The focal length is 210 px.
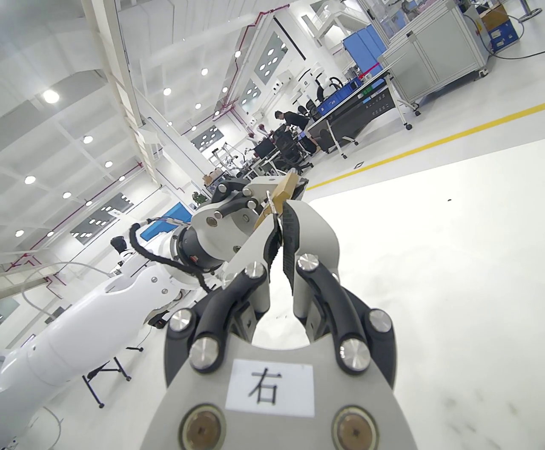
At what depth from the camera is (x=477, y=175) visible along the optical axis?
272 millimetres

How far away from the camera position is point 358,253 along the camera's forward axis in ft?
1.079

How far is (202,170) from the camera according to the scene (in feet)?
15.764

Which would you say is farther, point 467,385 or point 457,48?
point 457,48

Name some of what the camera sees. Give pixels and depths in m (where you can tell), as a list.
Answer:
- brass lock [285, 186]: 0.147 m
- key [268, 199]

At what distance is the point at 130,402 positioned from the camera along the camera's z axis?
6.266 ft

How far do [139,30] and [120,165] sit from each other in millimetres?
3422

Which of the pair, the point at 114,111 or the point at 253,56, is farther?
the point at 253,56

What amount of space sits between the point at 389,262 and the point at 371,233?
78 mm

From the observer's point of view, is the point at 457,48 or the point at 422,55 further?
the point at 422,55

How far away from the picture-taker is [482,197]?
242mm

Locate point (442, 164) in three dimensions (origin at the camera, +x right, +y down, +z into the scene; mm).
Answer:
(1213, -368, 1429)

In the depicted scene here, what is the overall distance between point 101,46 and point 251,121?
3.839 meters

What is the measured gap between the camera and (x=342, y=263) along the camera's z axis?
338 millimetres

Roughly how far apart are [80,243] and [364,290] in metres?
6.611

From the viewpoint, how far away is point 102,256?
15.337 ft

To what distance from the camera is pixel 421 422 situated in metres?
0.138

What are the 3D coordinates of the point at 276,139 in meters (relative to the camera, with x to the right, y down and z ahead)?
(0.050, -1.649, 4.456)
